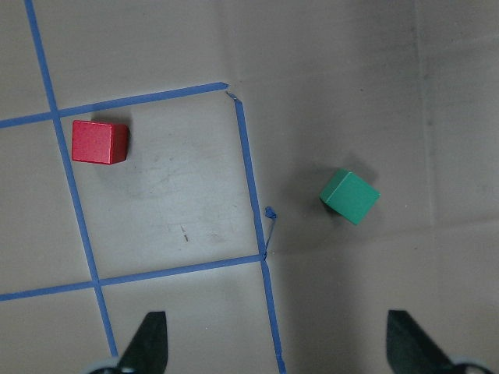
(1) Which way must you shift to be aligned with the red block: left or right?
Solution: Left.
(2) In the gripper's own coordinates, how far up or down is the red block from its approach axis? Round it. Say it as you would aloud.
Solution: Eight centimetres up.
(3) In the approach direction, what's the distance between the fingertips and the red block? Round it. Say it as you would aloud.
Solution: Twenty-eight centimetres.
